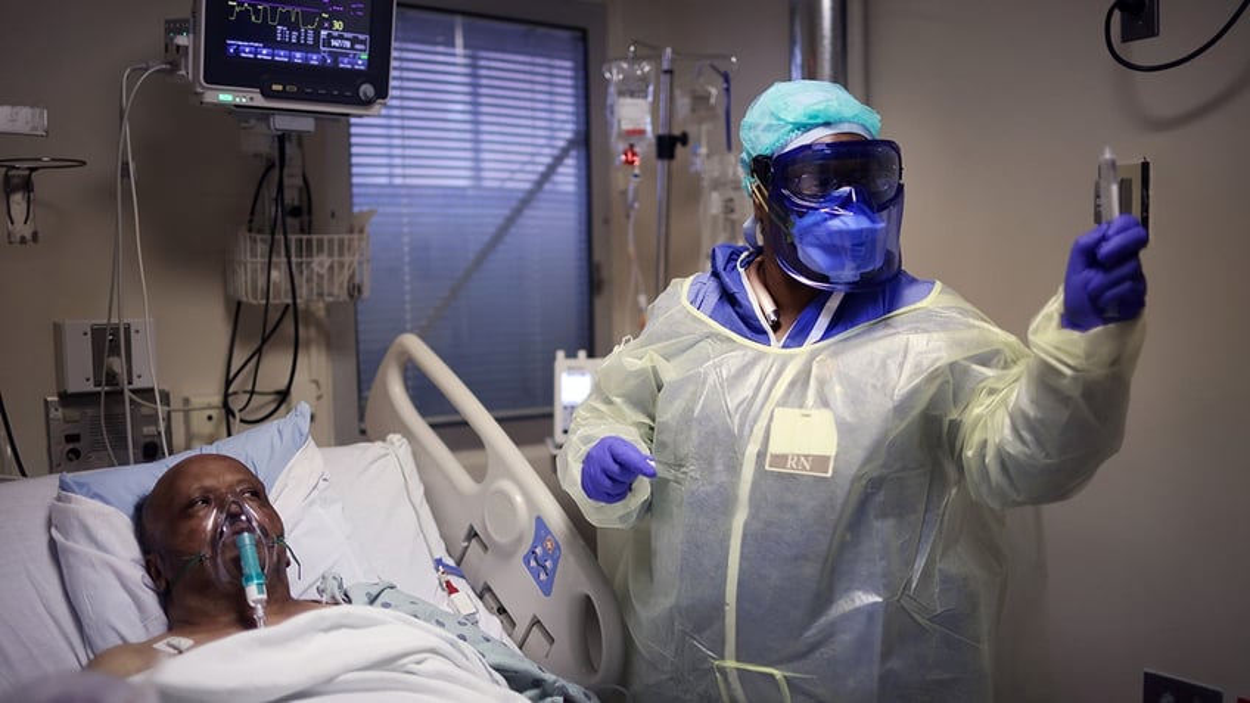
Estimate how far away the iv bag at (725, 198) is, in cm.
270.5
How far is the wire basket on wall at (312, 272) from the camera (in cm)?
247.1
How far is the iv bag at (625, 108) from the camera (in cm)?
267.8
